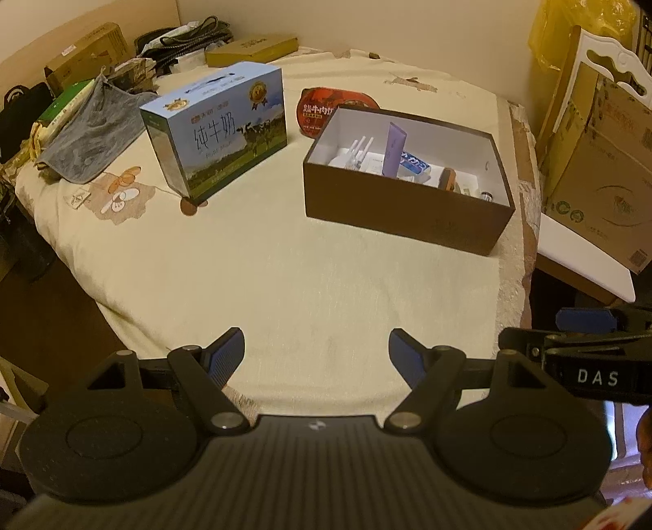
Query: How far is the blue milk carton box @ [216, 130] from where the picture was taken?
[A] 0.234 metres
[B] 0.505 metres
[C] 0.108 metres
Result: [B]
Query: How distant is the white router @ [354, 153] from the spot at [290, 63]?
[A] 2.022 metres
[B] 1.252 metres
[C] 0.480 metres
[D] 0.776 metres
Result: [D]
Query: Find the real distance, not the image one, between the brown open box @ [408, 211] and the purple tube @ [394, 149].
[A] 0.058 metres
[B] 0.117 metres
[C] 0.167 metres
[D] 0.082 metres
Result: [B]
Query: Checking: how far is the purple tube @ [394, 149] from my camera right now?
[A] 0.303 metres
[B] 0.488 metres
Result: [B]
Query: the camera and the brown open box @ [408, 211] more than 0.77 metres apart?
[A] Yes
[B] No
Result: [B]
